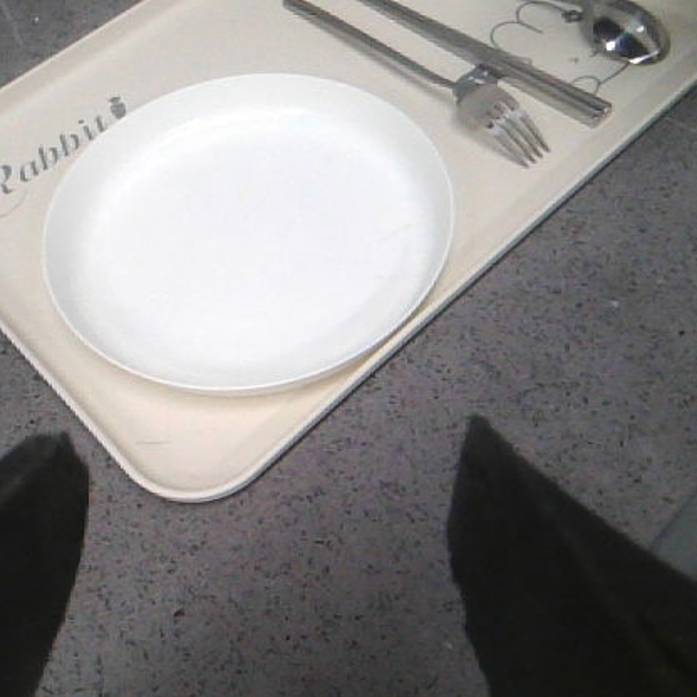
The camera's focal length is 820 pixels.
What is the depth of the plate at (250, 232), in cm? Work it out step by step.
True span ≈ 18.0 cm
Edges: (46, 233), (451, 233)
Span in the image = 451 − 46 = 405 px
Depth = focal length × true span / span in the image = 820 × 18.0 / 405 = 36.4 cm
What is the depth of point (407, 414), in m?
0.32
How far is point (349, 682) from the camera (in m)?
0.27
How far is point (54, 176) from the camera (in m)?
0.42
